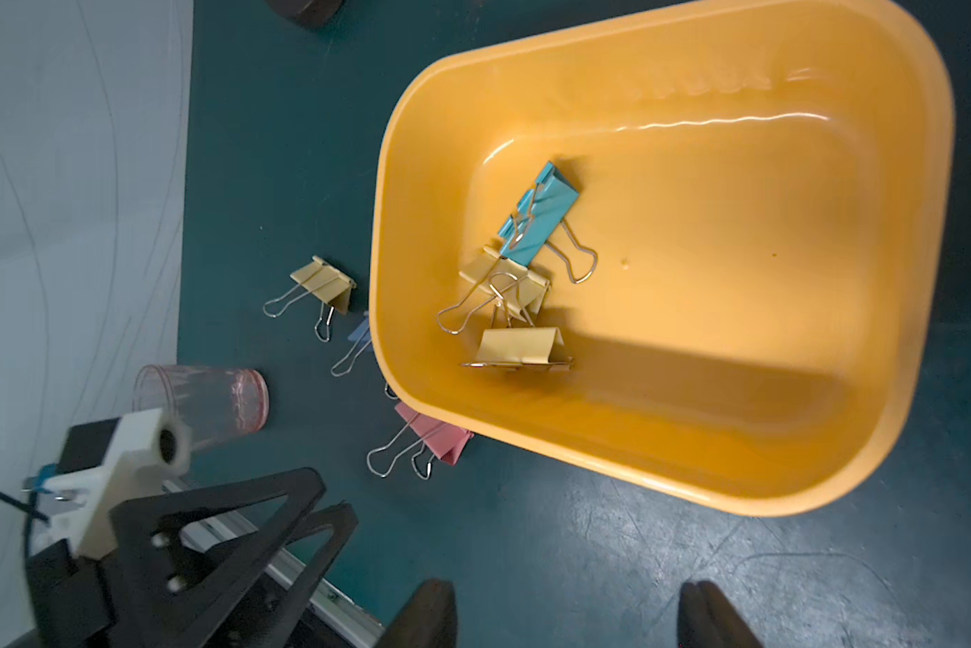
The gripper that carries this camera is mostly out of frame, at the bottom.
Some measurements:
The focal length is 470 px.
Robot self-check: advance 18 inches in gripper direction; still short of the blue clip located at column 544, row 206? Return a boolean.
False
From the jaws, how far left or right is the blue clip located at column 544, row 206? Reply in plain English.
Maybe 0.3 inches left.
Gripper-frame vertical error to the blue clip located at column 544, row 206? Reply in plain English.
The blue clip located at column 544, row 206 is 1.4 inches up.
